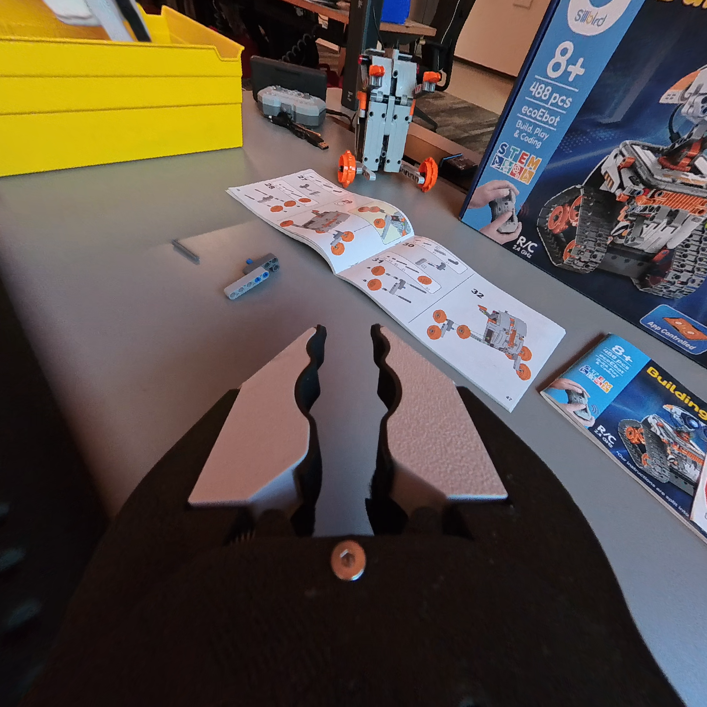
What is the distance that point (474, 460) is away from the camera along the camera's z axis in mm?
71

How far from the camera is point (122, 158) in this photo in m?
0.338

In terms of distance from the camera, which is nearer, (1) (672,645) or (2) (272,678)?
(2) (272,678)

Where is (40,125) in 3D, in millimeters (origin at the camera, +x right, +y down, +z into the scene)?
(-295, -215, 279)

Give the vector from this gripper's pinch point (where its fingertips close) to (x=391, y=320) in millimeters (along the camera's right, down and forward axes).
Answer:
(35, -15, 101)

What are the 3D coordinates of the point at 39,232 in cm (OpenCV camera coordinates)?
(-26.8, -10.3, 25.3)

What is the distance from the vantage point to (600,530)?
0.173 meters

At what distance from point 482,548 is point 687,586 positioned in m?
0.215

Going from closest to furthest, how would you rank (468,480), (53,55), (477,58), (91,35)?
(468,480)
(53,55)
(91,35)
(477,58)

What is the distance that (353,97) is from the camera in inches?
22.93

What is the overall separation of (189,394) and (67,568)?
0.301 ft

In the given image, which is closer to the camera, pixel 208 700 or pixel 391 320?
pixel 208 700

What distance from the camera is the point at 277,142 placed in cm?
44.9

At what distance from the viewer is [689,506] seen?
188mm

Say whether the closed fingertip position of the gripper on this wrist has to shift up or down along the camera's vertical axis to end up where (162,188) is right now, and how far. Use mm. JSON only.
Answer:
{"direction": "up", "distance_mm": 167}

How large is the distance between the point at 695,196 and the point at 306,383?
0.337 meters

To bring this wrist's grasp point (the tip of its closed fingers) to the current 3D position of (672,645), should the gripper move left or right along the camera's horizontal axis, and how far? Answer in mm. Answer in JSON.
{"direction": "right", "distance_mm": 157}

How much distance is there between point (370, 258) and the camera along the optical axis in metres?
0.299

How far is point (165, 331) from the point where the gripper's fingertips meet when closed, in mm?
145

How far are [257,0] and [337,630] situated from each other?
3.232 metres

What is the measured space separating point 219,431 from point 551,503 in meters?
0.080

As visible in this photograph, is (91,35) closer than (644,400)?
No

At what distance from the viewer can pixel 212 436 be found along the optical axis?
7.8 centimetres

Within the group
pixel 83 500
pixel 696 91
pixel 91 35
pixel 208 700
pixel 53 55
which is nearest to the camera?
pixel 208 700

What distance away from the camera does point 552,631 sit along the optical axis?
43 millimetres

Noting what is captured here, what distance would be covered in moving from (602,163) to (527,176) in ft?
0.203

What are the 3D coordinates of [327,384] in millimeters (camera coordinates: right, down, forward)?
(-18, 22, 206)
